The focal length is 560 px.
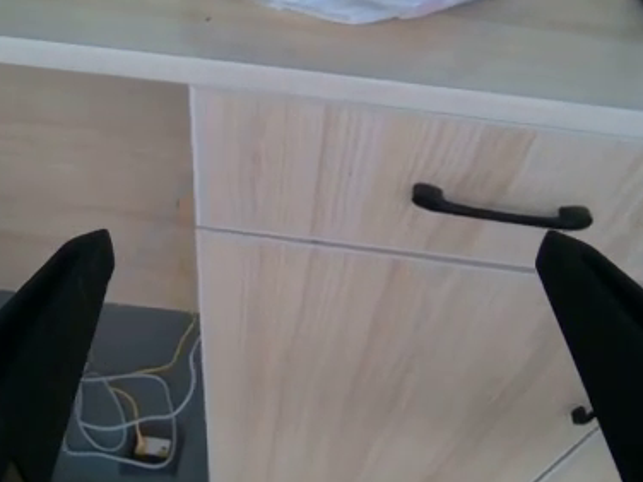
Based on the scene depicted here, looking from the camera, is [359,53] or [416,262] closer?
[359,53]

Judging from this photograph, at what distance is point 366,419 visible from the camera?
2.228ft

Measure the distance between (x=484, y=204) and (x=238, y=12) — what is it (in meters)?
0.221

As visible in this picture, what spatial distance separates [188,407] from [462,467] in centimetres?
64.0

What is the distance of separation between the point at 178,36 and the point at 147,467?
977mm

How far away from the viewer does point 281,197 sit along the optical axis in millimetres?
433

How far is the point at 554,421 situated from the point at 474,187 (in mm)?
368

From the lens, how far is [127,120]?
3.207ft

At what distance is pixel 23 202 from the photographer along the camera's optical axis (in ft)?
3.712

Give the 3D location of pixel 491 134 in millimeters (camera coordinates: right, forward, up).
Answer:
(109, 382, 68)

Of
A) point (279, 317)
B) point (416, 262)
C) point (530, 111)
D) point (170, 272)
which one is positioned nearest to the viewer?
point (530, 111)

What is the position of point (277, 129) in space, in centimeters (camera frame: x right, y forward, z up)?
(-2.9, 38.8, 7.4)

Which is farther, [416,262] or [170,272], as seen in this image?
[170,272]

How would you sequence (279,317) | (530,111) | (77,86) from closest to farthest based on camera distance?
(530,111) → (279,317) → (77,86)

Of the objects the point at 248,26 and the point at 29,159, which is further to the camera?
the point at 29,159

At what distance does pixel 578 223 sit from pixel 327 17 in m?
0.228

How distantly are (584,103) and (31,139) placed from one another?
37.29 inches

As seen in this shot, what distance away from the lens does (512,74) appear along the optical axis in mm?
382

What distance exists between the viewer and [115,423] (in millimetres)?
1164

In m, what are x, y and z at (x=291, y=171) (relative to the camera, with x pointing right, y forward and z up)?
(-0.021, 0.414, 0.048)

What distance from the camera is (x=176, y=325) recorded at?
4.319ft

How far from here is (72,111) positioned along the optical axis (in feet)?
3.186

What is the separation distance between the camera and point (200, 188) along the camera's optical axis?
1.424 ft
